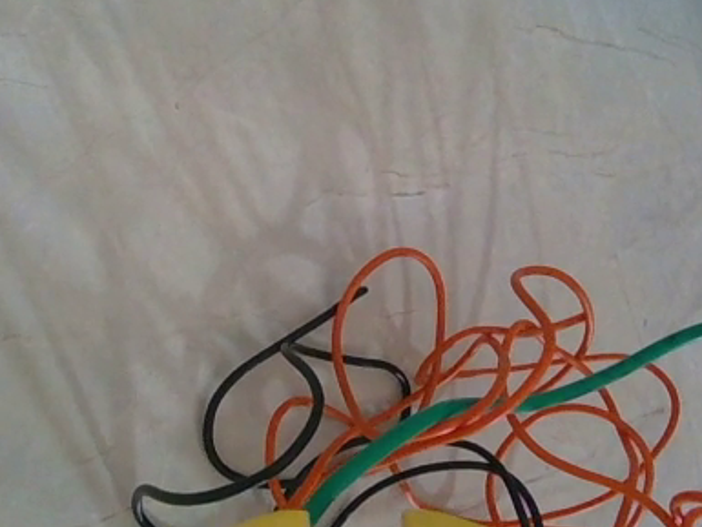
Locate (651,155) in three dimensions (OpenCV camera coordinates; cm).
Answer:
(9.2, -3.3, 21.8)

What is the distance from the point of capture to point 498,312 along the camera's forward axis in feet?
0.596

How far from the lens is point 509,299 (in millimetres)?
184

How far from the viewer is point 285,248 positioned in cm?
14.5

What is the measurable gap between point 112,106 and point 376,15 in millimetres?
62

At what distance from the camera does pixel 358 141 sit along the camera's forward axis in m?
0.154

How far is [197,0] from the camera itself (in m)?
0.132

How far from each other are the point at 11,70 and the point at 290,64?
0.052 meters

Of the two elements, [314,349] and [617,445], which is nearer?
[314,349]

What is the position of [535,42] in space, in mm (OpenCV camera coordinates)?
(47, -57, 185)

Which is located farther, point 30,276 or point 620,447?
point 620,447

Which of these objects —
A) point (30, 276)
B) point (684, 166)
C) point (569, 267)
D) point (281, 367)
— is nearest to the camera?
point (30, 276)

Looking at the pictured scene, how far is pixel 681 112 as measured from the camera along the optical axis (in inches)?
8.89

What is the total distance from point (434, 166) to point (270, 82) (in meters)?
0.046

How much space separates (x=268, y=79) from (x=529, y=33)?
0.256 feet

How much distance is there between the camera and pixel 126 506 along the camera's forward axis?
12.8 cm

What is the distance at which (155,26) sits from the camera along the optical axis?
127 millimetres

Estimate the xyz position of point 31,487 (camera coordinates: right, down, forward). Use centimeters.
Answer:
(-5.4, 3.8, 11.9)

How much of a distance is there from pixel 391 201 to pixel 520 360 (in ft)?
0.195

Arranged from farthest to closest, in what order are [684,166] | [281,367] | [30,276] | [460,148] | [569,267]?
[684,166] > [569,267] > [460,148] > [281,367] > [30,276]

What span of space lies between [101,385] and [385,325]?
6.3cm

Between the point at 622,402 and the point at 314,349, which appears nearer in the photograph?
the point at 314,349

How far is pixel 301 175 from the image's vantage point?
146 mm
